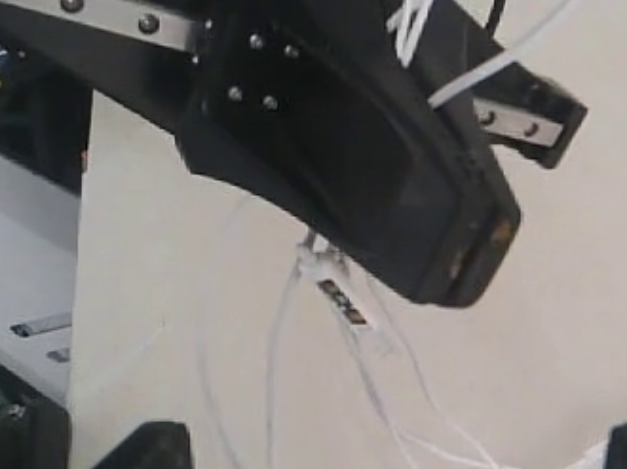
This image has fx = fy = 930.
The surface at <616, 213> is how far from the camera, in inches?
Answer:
19.1 inches.
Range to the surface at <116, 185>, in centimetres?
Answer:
84.8 centimetres.
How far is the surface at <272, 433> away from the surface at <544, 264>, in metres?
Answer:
0.172 metres.
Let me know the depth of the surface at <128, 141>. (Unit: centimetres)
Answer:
90.0 centimetres.
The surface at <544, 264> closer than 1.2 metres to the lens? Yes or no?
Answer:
Yes.
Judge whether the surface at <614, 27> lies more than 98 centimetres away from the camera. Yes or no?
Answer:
No.
